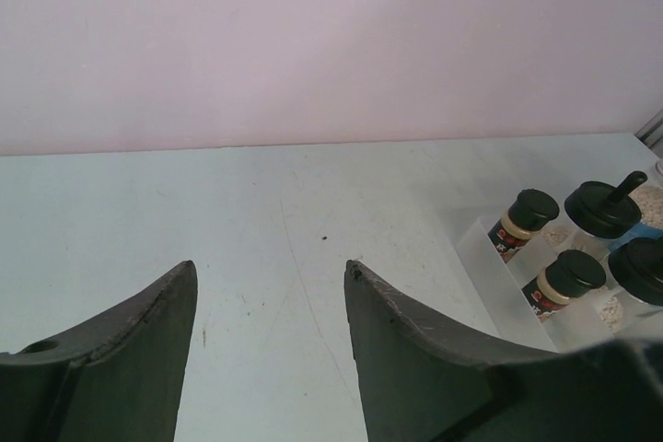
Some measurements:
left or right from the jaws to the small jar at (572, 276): right
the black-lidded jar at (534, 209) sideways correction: right by 26.4 centimeters
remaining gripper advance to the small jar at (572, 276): 10.4 centimeters
